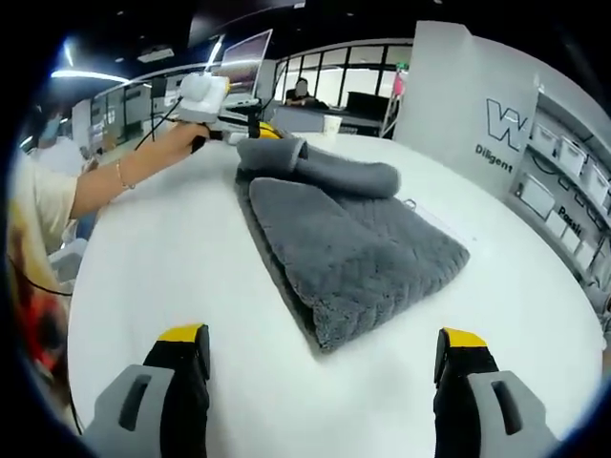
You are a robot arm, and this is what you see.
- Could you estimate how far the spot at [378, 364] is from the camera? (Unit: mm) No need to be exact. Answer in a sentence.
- The z-distance from the camera to the spot at [378, 364] is 127 mm.
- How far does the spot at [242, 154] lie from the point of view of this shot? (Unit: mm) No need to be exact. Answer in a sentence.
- The distance between the lens and the spot at [242, 154] is 284 mm.
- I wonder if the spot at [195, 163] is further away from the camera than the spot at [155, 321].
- Yes
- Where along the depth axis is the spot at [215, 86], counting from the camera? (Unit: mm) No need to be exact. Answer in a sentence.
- The range from the camera to the spot at [215, 86] is 197 mm.
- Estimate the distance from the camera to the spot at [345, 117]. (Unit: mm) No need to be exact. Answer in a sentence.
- From the lens, the spot at [345, 117] is about 2120 mm away.
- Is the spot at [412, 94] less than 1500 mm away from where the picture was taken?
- No
